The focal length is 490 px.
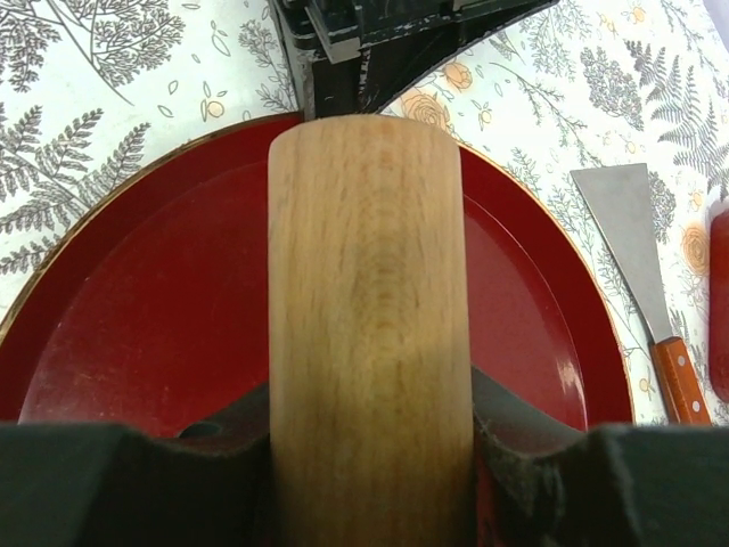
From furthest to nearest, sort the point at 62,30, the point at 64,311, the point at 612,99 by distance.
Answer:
the point at 612,99
the point at 62,30
the point at 64,311

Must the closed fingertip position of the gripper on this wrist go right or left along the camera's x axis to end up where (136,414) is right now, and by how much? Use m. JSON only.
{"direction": "left", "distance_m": 0.092}

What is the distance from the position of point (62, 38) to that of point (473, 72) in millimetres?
213

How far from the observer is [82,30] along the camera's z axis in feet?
0.679

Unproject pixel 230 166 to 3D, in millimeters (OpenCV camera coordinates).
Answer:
(-58, -46, 217)

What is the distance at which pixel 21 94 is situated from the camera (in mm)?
194

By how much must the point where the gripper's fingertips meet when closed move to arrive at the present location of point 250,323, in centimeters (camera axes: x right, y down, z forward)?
(-5.4, 0.1, 6.4)

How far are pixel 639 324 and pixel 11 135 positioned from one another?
14.11 inches

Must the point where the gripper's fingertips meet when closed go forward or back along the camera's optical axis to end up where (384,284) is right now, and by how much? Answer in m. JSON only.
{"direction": "back", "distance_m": 0.071}

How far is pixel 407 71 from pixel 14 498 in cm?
19.7

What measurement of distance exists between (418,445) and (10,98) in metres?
0.207

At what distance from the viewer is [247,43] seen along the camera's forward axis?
0.779 feet

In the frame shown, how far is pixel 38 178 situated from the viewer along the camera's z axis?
191 millimetres

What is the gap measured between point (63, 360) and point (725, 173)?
1.597 ft

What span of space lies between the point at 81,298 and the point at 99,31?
0.113 m

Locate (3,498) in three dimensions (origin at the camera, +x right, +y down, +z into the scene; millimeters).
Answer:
(-23, 14, 32)

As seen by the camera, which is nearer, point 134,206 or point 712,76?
point 134,206

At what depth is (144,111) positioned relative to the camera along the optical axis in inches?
8.35

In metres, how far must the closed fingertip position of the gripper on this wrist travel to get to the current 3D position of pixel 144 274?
0.107

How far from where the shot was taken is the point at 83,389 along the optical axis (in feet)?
0.601

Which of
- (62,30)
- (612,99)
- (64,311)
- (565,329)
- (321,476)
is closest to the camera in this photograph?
(321,476)

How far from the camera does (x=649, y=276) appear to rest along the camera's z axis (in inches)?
13.15

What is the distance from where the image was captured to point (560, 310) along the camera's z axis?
290mm

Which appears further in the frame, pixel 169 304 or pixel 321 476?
pixel 169 304

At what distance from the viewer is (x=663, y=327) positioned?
0.330 meters

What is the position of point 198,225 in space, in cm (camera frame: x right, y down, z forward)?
(-7.0, -2.0, 21.1)

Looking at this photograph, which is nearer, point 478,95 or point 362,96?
point 362,96
